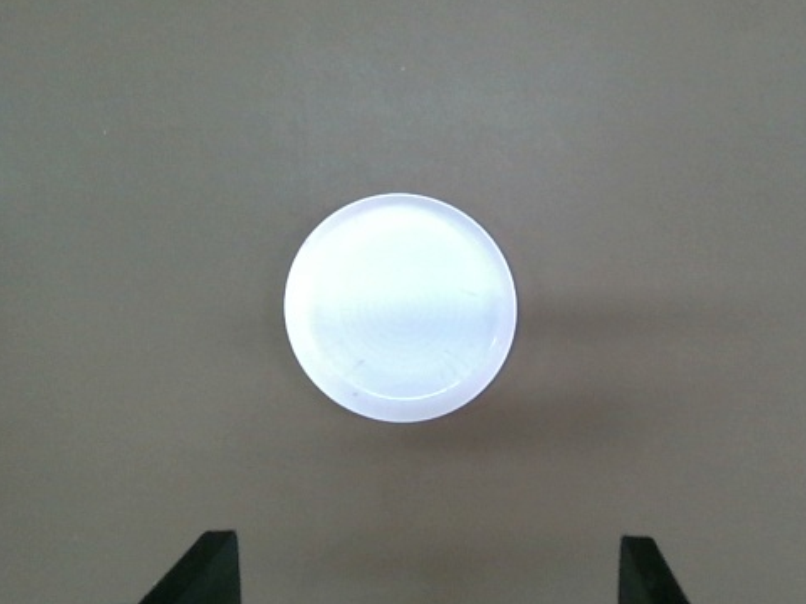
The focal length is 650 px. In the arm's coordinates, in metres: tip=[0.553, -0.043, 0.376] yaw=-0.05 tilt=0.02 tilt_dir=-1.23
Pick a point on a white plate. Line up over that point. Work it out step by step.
White plate: at (402, 306)
Spot straight below the gripper: (455, 323)
Gap right in the image ≈ -0.045 m
Gap up in the image ≈ 0.016 m
Image right, in the arm's axes = (cos(yaw), sin(yaw)) = (cos(-0.05), sin(-0.05)) = (0.999, -0.050)
Image up, in the arm's axes = (-sin(yaw), cos(yaw)) = (0.050, 0.999)
Move = gap right × image right + gap up × image up = -0.045 × (0.999, -0.050) + 0.016 × (0.050, 0.999) = (-0.044, 0.018) m
New position = tip + move = (0.553, -0.043) + (-0.044, 0.018) = (0.509, -0.025) m
Length of the move = √((-0.044)² + 0.018²) = 0.048 m
Lined up already (within 0.02 m)? 0.048 ≥ 0.02, so no
